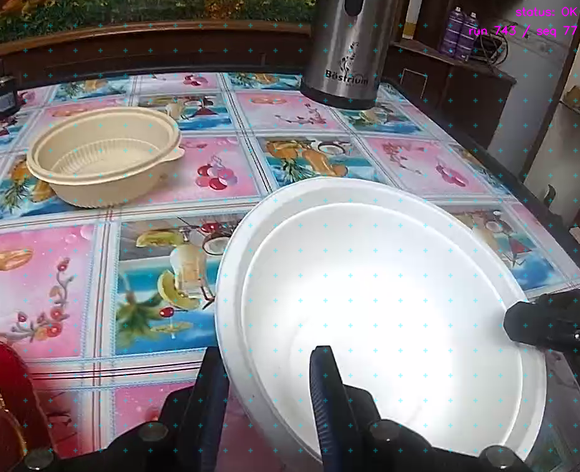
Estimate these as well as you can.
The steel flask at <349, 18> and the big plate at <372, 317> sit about 46.7 cm from each other.
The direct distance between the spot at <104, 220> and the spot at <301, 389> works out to 23.2 cm.
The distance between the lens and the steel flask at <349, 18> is 48.5 cm.
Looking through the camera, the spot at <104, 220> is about 29.6 cm away.
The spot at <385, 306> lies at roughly 18.8 cm from the camera.
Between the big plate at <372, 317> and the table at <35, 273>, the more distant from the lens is the table.
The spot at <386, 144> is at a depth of 48.9 cm.
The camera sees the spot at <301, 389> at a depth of 14.7 cm.
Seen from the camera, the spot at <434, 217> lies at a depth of 19.2 cm.
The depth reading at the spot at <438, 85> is 138.8 cm.
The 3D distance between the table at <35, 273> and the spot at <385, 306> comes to 24.5 cm.
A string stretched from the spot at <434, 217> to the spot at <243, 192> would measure 20.0 cm.
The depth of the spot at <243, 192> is 35.0 cm.
